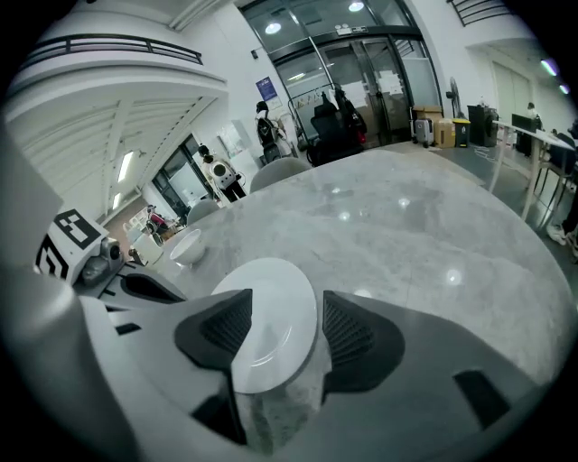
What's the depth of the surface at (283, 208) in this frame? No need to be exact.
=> about 0.3 m
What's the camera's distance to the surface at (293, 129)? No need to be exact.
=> about 2.4 m
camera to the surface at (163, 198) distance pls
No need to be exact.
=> about 4.0 m
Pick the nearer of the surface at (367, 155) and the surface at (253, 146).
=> the surface at (367, 155)
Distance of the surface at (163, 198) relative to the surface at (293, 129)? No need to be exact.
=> about 5.2 m
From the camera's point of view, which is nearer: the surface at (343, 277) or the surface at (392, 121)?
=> the surface at (343, 277)
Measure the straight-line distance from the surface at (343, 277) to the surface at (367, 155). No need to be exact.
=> about 0.4 m
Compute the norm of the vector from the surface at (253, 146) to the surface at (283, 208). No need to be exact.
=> about 3.0 m
